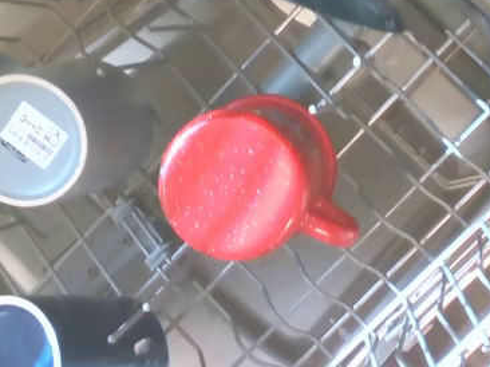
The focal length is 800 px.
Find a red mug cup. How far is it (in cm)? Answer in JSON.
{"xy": [249, 169], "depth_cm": 41.1}
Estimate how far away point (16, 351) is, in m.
0.45
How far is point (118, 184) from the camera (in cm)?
52.8
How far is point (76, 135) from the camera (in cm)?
44.8
